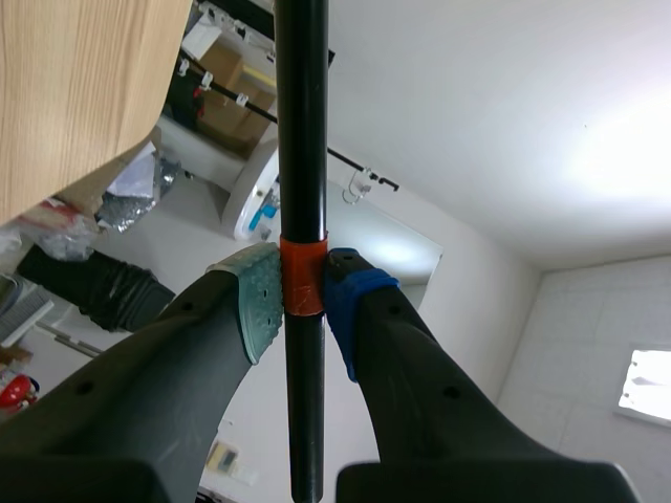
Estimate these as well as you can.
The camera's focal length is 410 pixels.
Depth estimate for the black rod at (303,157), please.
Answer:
Approx. 10.7 centimeters.
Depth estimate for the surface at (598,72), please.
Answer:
Approx. 133.0 centimeters.
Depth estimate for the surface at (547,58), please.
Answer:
Approx. 136.2 centimeters.
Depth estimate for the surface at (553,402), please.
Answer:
Approx. 217.3 centimeters.
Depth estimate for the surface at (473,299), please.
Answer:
Approx. 264.1 centimeters.
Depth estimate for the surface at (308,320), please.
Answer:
Approx. 12.3 centimeters.
